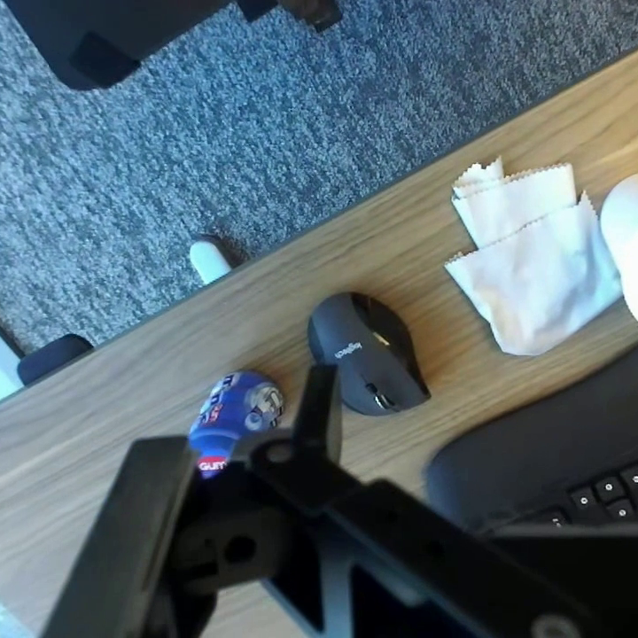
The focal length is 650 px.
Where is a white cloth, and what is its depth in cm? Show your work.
Location: (539, 276)
Edge pixels: (473, 167), (583, 326)
Apparent size = √((583 − 473)² + (326 − 167)²) = 193 px
Actual size ≈ 13.7 cm
Distance = focal length × actual size ÷ apparent size = 650 × 13.7 ÷ 193 = 46.1 cm
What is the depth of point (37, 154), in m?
1.175
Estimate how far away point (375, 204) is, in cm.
43.9
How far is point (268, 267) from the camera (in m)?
0.460
